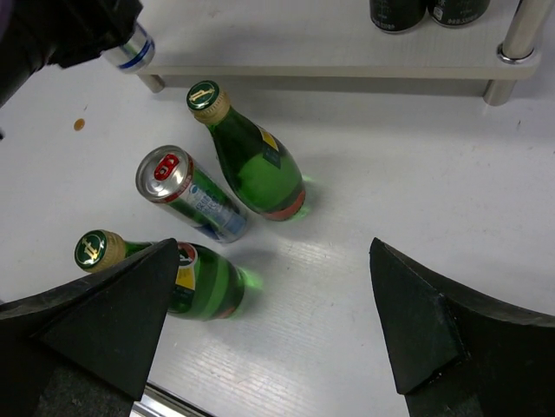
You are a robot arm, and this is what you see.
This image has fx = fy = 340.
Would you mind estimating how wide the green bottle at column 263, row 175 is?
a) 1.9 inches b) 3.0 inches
a) 1.9 inches
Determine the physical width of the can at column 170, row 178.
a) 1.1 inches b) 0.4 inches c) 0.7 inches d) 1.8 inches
d) 1.8 inches
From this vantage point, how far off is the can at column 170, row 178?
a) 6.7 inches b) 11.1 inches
b) 11.1 inches
